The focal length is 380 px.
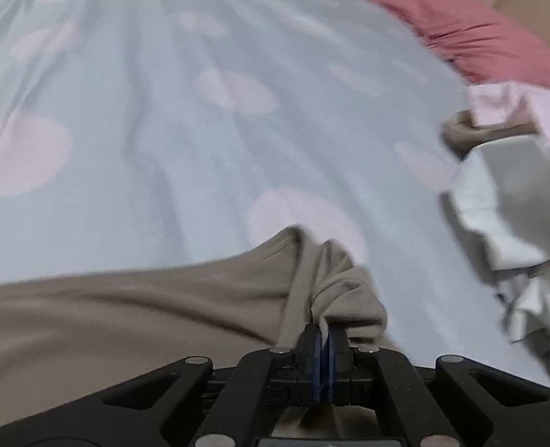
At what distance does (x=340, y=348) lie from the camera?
113 millimetres

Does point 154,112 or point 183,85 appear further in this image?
point 183,85

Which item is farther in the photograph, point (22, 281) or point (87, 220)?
point (87, 220)

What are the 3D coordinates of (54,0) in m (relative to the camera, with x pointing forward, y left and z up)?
(0.317, 0.252, 0.243)

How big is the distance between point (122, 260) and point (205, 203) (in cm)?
5.9

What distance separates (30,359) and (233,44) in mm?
341

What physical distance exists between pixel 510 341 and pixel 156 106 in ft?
0.96

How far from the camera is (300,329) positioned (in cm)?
15.9

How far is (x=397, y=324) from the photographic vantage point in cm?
19.7

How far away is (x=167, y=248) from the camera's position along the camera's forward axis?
179mm

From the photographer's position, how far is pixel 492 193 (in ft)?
0.90

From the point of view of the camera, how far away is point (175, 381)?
0.08m

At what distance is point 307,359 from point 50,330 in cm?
9.9

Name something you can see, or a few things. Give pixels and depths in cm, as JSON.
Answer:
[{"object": "light blue bed sheet", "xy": [147, 52], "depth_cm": 29.4}, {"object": "taupe garment", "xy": [96, 325], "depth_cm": 13.5}]

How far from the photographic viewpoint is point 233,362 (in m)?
0.15

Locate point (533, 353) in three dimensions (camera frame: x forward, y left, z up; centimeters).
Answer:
(21.5, -18.1, -9.3)

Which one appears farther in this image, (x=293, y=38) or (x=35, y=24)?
(x=293, y=38)

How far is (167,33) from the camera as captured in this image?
1.094 feet
